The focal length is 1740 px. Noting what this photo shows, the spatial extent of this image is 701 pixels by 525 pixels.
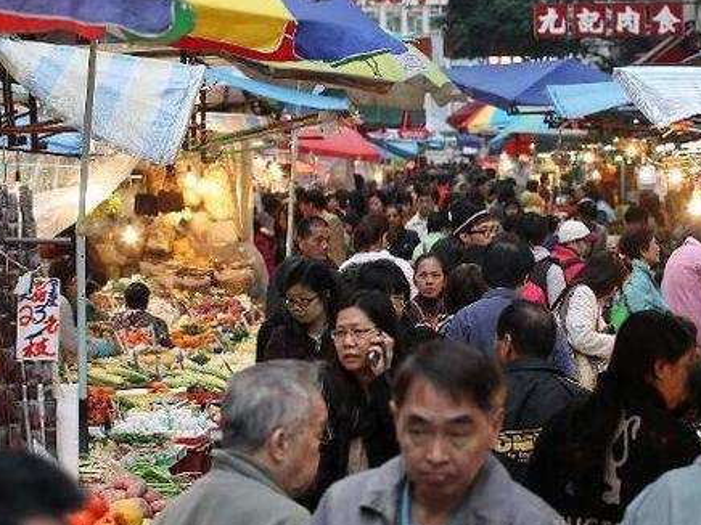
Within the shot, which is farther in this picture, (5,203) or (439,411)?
(5,203)

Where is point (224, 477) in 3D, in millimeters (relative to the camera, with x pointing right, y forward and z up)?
(-292, 4059, -500)

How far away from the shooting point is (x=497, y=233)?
13302mm

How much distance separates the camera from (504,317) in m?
6.60

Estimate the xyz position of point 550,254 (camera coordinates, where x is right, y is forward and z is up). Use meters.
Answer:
(1.48, 12.85, 0.06)

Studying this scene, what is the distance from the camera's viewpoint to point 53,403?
641cm

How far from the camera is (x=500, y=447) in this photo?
604 cm

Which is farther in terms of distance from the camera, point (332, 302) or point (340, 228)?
point (340, 228)

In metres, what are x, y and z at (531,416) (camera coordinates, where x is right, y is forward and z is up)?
(0.64, 6.16, -0.55)

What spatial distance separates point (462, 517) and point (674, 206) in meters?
21.5

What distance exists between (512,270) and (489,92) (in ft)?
39.8

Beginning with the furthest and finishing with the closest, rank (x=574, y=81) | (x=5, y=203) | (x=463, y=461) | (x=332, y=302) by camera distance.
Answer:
(x=574, y=81) → (x=332, y=302) → (x=5, y=203) → (x=463, y=461)

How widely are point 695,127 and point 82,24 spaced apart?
33.3ft

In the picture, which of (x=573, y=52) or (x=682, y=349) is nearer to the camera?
(x=682, y=349)

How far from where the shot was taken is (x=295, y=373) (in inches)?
165

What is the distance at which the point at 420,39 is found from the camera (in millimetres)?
25609

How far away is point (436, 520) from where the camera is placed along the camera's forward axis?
352 cm

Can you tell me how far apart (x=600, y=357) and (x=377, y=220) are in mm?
2767

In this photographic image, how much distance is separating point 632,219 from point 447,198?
1395 cm

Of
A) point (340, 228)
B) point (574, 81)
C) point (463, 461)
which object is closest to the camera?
point (463, 461)

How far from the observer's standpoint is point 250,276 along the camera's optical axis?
18525 mm

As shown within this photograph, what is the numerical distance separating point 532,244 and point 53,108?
496 cm

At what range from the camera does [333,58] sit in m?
7.68
